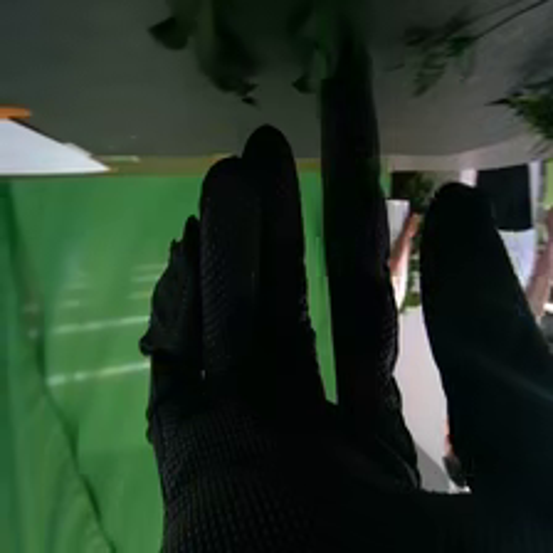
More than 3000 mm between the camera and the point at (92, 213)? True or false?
False
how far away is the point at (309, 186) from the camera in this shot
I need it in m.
1.358
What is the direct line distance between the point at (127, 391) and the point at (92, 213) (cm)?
45.0
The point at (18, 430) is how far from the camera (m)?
1.114
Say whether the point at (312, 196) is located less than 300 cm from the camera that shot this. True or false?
True
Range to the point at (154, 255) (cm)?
122.4
